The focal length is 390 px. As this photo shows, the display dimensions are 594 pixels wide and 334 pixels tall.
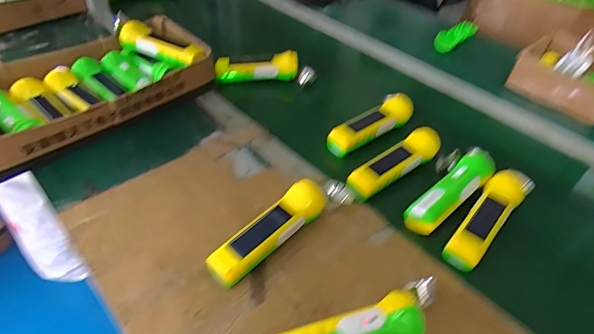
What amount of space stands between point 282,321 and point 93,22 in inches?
37.83

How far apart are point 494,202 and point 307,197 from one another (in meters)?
0.267

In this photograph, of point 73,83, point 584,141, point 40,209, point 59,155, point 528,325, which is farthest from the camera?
point 40,209

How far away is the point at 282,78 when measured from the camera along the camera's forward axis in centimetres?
79.9

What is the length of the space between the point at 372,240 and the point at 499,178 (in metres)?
0.218

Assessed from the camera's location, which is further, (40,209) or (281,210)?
(40,209)

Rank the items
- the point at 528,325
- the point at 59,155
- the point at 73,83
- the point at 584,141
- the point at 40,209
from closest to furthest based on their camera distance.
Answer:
the point at 528,325 < the point at 59,155 < the point at 73,83 < the point at 584,141 < the point at 40,209

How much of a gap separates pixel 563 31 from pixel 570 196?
2.215ft

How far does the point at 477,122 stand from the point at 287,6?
29.69 inches

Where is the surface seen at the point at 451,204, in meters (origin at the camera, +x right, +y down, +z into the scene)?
(0.218, 0.053, 0.550)

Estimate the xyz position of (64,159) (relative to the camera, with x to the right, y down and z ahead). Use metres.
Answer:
(-0.356, -0.012, 0.598)

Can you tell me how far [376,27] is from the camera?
156.8 cm

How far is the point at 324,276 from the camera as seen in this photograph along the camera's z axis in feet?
1.572

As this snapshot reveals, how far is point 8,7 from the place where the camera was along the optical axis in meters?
0.908

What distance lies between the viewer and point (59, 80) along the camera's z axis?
27.39 inches

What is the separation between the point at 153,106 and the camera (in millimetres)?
676

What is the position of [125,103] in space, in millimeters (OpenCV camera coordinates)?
(-277, -103, 631)

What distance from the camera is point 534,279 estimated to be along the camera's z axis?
477mm

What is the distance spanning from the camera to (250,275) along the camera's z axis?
1.553ft

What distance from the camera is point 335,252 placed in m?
0.505

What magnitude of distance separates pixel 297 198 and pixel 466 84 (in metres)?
0.615

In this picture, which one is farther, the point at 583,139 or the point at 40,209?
the point at 40,209
